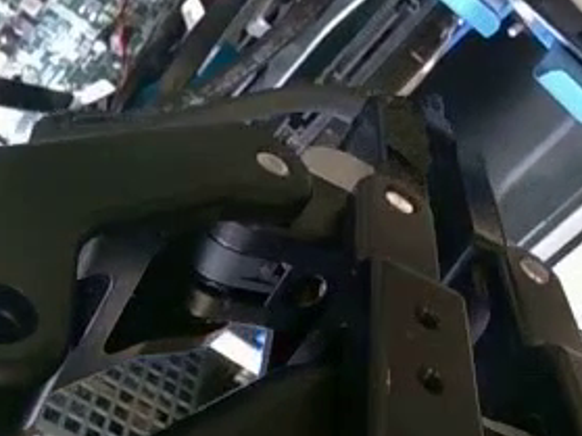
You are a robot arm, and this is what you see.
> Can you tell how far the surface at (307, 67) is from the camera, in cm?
19.3 cm
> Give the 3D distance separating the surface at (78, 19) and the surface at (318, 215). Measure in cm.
24.0 cm
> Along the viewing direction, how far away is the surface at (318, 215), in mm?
111 mm
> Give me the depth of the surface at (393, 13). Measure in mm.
180 mm
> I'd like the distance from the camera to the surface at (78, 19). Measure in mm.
323 mm
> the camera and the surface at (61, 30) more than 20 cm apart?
yes
